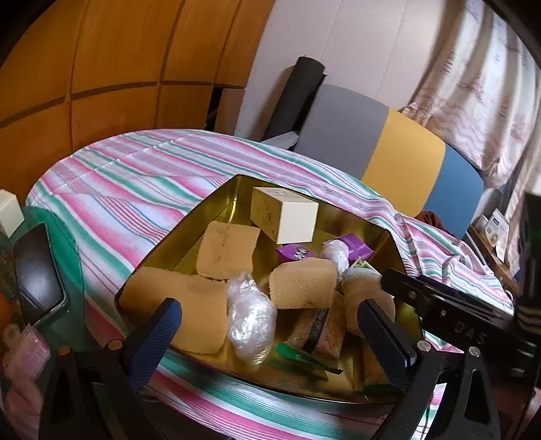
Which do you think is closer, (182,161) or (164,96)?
(182,161)

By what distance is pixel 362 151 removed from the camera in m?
0.940

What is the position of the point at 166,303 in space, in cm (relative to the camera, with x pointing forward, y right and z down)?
(9.0, -5.2, 4.1)

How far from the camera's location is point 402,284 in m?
0.124

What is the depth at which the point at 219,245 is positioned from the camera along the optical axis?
0.215 metres

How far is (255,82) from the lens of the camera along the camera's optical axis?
3.948ft

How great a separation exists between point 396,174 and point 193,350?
3.598ft

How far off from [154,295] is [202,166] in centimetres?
36.0

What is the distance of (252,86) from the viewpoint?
1225mm

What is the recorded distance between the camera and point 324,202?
32.8cm

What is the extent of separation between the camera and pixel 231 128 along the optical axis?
4.344ft

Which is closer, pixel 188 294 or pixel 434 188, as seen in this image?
pixel 188 294

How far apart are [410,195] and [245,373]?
1102 millimetres

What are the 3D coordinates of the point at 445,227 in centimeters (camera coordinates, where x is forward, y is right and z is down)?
(87.7, 98.0, 1.6)

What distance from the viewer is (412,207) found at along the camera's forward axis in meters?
0.923

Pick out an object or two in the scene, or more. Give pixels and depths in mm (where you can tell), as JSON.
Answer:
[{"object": "chair", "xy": [390, 145], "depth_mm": 883}, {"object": "crumpled clear plastic wad", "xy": [248, 317]}, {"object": "dark phone-like slab", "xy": [37, 275]}, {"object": "cream box", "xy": [287, 217], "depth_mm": 240}, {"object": "gold tin tray", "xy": [215, 207], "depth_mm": 284}]

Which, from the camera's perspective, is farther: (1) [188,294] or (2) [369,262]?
(2) [369,262]

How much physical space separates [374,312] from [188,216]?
19.1 cm
